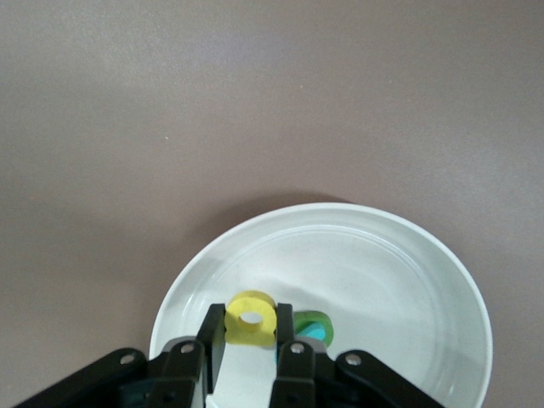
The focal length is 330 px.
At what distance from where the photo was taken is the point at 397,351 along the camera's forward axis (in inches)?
8.30

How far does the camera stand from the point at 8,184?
190 mm

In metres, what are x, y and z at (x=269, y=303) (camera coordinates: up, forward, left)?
(-0.044, 0.149, 0.002)

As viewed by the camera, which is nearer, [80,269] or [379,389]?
[379,389]

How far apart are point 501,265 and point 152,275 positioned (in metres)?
0.220

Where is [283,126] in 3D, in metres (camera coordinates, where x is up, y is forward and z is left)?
(0.045, 0.188, -0.005)

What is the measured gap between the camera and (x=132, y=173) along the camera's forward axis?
0.191 metres

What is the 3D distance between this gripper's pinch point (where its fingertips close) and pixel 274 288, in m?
0.039

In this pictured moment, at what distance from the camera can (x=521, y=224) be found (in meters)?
0.203

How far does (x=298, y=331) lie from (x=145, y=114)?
15.5 cm

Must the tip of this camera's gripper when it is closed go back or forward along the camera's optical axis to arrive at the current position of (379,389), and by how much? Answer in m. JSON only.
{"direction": "back", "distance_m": 0.068}

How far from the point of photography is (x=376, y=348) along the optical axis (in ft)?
0.691

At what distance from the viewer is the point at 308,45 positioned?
180 mm

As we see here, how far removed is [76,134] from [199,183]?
0.245 feet

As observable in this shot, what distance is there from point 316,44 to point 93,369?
0.591 ft

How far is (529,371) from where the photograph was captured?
0.222 metres

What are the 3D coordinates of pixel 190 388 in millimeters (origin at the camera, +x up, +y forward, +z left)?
(-51, 92, 23)

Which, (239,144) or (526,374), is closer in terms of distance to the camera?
(239,144)

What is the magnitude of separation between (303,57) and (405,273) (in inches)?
5.48

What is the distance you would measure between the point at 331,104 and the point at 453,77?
7.1 cm

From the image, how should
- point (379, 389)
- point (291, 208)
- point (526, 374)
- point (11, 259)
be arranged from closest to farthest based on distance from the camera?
1. point (379, 389)
2. point (291, 208)
3. point (11, 259)
4. point (526, 374)

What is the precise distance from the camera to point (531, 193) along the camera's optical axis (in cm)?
19.9

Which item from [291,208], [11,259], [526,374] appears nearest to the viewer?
[291,208]

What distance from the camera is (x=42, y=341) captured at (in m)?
0.209

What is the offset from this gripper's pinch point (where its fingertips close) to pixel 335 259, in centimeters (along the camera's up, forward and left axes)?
(2.7, 3.2, -4.7)

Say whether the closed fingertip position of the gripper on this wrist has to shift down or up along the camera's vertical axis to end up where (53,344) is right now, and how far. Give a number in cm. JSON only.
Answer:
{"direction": "down", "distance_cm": 3.0}

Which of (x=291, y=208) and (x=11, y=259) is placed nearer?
(x=291, y=208)
